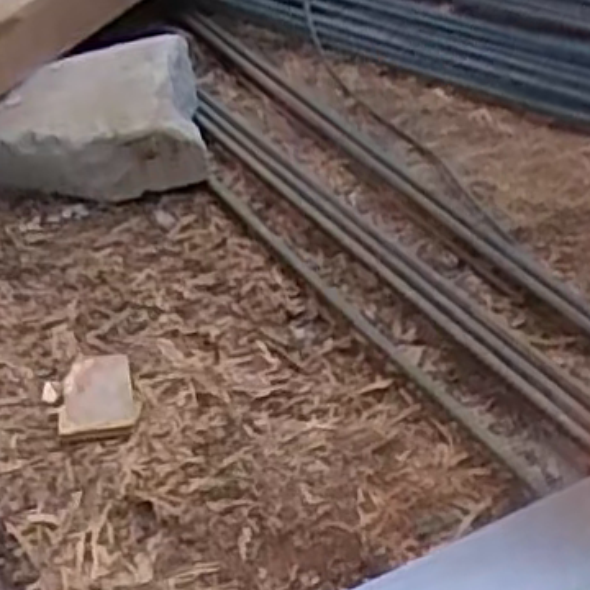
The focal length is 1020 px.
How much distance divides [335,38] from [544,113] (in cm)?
29.7

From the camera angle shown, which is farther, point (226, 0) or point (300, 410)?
point (226, 0)

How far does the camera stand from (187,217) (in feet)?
3.276

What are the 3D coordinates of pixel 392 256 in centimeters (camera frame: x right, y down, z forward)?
(9.2, -3.6, 95.9)

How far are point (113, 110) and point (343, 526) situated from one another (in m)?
0.505

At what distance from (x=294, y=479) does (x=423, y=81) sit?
26.60 inches

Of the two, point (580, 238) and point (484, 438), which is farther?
point (580, 238)

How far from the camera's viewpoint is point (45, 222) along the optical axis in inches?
38.67

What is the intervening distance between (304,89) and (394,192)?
0.260 m

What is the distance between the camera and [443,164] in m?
1.102

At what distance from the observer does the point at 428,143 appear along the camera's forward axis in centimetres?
115.1

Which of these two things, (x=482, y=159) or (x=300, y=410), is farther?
(x=482, y=159)

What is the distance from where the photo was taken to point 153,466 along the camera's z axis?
734mm

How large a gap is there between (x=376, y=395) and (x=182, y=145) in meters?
0.352

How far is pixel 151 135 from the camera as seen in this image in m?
0.987

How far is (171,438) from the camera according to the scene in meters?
0.757

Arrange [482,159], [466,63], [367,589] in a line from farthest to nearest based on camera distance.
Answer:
1. [466,63]
2. [482,159]
3. [367,589]

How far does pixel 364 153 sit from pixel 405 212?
5.53 inches

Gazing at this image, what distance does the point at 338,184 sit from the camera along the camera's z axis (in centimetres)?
106.0

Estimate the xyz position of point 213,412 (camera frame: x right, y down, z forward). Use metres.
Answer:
(-0.062, 0.090, 0.781)

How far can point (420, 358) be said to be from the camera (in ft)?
2.768

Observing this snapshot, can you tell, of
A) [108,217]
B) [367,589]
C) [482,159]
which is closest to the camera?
[367,589]

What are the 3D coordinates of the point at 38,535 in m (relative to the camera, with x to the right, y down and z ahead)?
(-0.171, 0.160, 0.681)
